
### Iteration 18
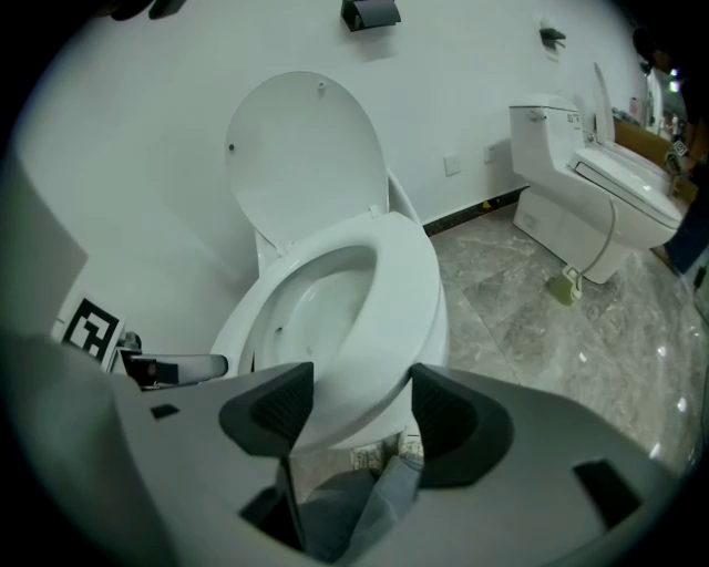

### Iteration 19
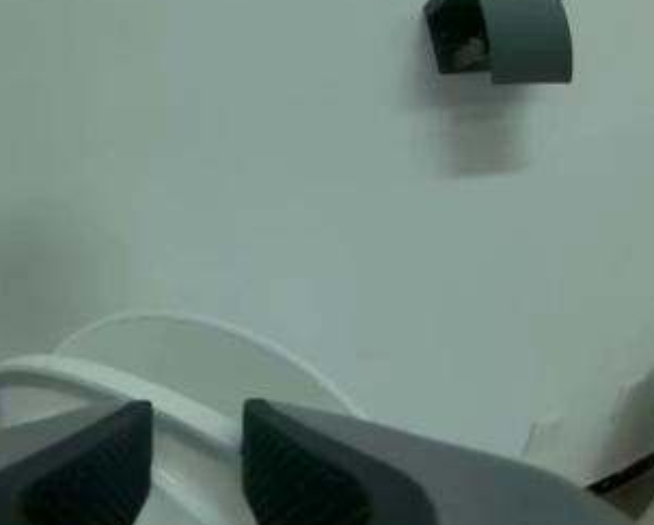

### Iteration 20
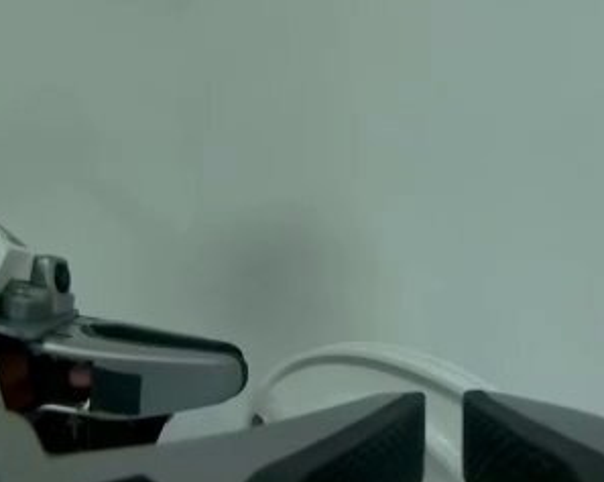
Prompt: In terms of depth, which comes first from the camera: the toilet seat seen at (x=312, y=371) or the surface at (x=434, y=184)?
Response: The toilet seat seen at (x=312, y=371).

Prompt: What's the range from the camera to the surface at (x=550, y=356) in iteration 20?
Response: 31.5 cm.

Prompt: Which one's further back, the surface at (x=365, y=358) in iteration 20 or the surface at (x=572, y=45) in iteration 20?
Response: The surface at (x=572, y=45) in iteration 20.

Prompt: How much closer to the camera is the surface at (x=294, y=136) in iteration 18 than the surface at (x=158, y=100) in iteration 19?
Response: 9.7 cm.

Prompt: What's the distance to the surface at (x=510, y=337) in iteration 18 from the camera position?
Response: 44.7 cm.

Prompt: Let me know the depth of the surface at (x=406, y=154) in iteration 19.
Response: 45.3 cm.

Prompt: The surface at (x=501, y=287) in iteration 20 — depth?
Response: 35.3 cm.

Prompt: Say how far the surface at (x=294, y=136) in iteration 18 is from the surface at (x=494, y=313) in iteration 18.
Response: 81.5 cm.

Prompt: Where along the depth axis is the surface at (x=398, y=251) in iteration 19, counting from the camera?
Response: 48.8 cm.

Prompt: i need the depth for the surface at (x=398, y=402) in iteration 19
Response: 55.9 cm.

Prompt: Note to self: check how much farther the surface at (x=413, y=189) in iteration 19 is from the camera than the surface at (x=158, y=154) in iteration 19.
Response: 6.8 cm.

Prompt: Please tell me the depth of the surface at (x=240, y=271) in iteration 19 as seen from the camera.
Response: 46.3 cm.

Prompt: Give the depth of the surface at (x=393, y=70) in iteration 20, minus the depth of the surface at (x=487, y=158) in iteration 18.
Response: -19.6 cm.

